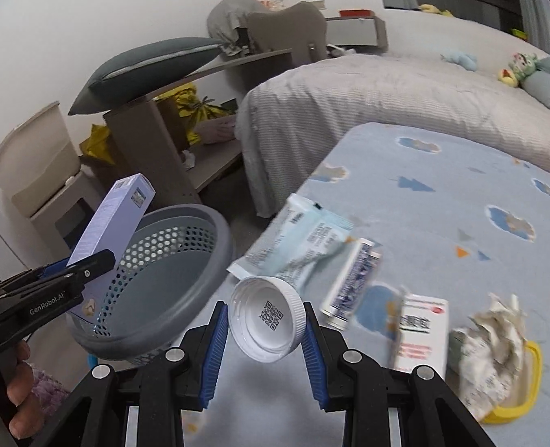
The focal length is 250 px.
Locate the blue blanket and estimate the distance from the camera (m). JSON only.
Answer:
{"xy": [466, 201], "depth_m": 0.264}

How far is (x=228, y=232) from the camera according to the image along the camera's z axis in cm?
30.2

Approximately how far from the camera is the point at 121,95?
18.35 inches

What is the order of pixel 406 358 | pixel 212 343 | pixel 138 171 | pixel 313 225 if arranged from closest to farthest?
pixel 212 343
pixel 406 358
pixel 313 225
pixel 138 171

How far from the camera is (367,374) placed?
0.208ft

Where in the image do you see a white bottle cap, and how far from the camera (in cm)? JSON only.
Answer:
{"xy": [267, 319], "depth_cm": 11.8}

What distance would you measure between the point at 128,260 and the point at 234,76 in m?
1.69

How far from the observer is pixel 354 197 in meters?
0.31

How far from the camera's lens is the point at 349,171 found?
35.3 centimetres

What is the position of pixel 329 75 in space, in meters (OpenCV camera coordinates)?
(0.160, -0.430, 0.620)

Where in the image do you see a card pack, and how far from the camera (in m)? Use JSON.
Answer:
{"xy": [353, 282], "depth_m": 0.198}

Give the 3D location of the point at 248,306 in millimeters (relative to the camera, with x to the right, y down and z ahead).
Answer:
(-13, 41, 121)

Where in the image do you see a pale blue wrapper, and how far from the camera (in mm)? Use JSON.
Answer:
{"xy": [295, 237], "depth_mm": 224}

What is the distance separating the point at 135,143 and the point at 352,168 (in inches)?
24.97

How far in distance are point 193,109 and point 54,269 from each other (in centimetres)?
132.2

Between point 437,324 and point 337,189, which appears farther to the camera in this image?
point 337,189

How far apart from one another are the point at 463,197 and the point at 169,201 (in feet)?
2.69

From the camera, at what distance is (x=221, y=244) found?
0.28 m

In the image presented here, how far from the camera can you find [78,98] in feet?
1.64

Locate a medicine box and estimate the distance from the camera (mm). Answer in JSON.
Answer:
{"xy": [421, 335], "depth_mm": 138}

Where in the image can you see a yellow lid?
(524,408)

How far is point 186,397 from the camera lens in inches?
2.26

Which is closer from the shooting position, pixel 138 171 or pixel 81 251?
pixel 81 251
